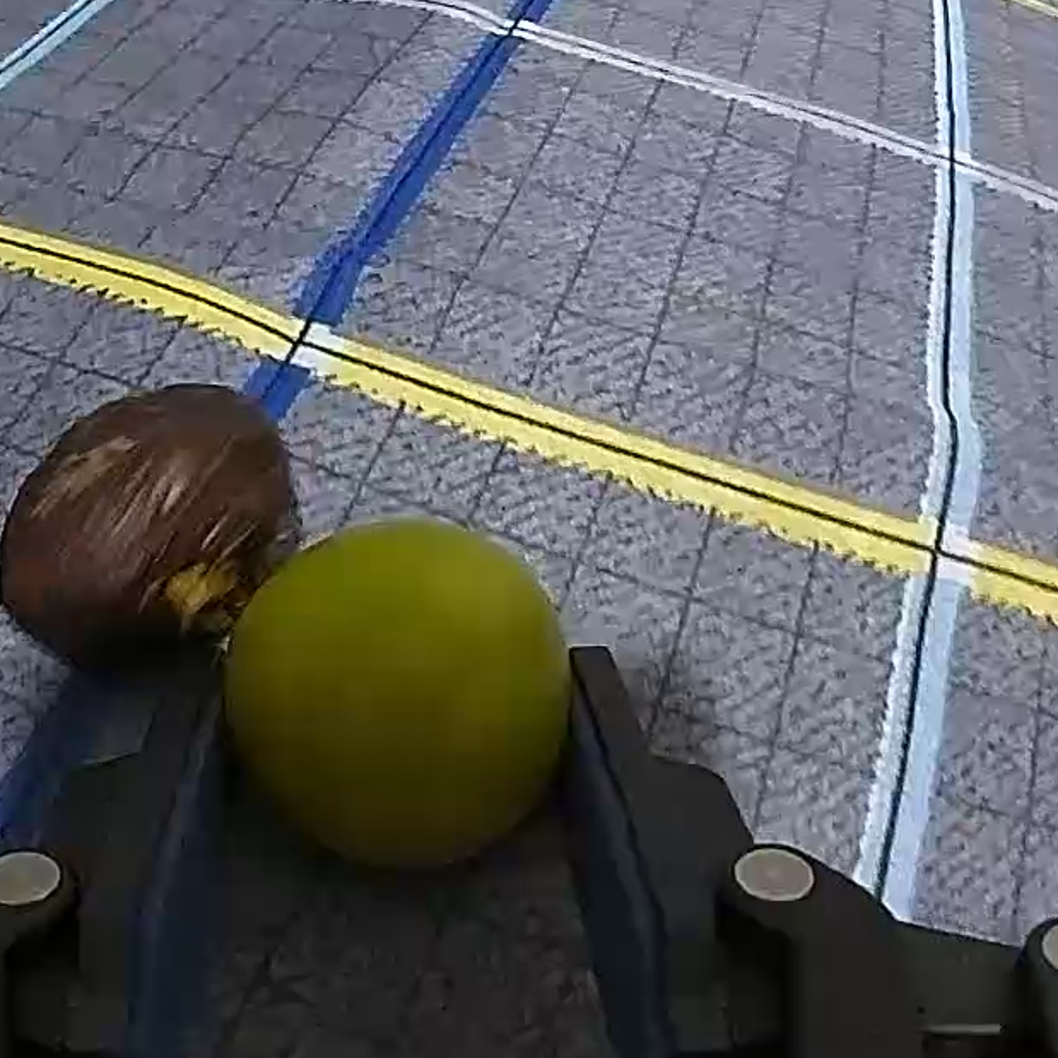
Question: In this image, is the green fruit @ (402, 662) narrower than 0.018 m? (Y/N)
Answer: N.

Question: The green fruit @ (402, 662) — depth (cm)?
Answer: 9.5 cm.

